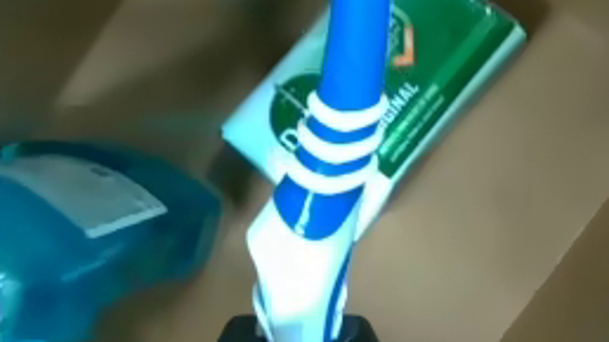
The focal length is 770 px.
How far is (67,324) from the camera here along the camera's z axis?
0.17m

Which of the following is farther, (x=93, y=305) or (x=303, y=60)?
(x=303, y=60)

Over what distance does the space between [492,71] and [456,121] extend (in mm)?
26

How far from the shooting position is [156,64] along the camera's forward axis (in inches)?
11.08

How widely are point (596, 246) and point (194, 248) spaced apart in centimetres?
13.0

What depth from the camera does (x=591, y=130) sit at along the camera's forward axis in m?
0.26

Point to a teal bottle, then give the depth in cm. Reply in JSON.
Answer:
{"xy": [1, 255], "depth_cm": 16.1}

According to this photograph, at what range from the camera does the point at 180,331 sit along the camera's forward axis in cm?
28.8

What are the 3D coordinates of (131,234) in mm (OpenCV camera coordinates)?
(-47, 17, 211)

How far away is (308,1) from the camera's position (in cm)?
27.0

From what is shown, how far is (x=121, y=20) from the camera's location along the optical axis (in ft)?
0.93

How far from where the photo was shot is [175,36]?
0.917 ft

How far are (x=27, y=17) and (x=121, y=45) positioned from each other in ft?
0.18

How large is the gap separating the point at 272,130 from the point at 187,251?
4.8 centimetres

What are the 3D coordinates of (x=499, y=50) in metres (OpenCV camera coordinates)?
(0.061, -0.038, 0.237)

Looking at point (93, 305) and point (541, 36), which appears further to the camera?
point (541, 36)

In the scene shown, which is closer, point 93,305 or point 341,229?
point 341,229

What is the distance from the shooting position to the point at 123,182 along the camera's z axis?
23.7cm

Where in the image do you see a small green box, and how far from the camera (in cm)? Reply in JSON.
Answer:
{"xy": [423, 67], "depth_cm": 23.8}
